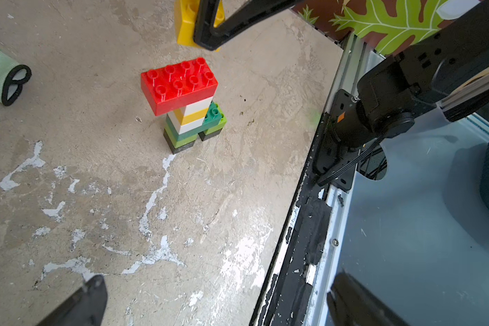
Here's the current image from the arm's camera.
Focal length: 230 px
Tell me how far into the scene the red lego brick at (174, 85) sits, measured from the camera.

0.202 meters

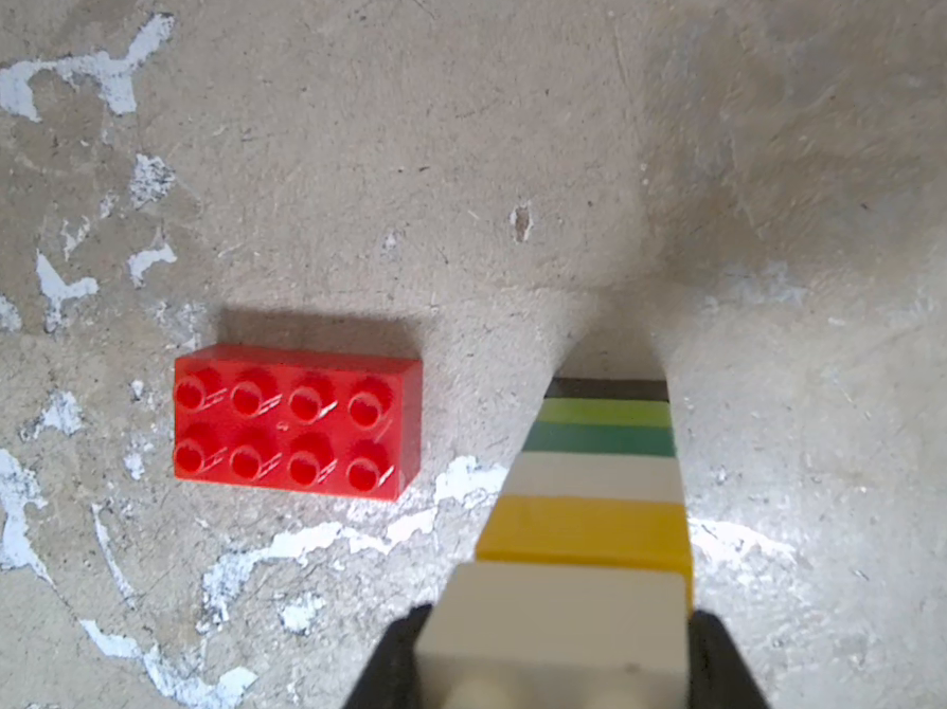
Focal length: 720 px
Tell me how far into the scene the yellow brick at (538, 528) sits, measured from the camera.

0.119 meters

